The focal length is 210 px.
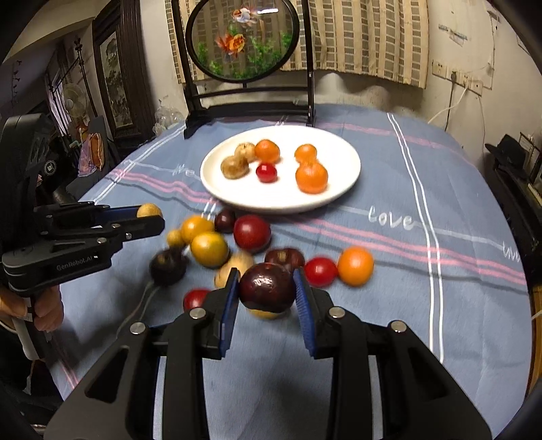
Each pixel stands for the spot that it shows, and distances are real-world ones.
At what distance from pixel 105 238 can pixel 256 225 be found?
15.0 cm

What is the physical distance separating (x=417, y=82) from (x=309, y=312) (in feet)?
3.485

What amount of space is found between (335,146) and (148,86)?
1637 millimetres

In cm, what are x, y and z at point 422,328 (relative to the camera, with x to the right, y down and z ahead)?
(15.0, 10.5, 14.1)

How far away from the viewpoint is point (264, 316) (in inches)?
6.87

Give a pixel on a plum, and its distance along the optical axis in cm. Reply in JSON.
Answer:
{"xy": [267, 288], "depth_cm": 10.4}

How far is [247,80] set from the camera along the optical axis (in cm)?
44.3

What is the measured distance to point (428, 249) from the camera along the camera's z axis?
0.196 meters

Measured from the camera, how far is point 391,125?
1.412 feet

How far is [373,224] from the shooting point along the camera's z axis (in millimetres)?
241

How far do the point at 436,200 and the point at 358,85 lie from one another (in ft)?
2.999

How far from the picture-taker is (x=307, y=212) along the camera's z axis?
0.271 meters

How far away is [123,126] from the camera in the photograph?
1.331 meters

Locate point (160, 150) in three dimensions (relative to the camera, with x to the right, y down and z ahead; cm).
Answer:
(-28.4, -18.7, 47.6)

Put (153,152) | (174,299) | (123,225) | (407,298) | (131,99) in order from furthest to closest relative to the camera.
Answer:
1. (131,99)
2. (153,152)
3. (174,299)
4. (407,298)
5. (123,225)

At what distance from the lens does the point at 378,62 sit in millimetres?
622

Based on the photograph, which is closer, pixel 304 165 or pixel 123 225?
pixel 123 225

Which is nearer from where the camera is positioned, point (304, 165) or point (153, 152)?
point (304, 165)
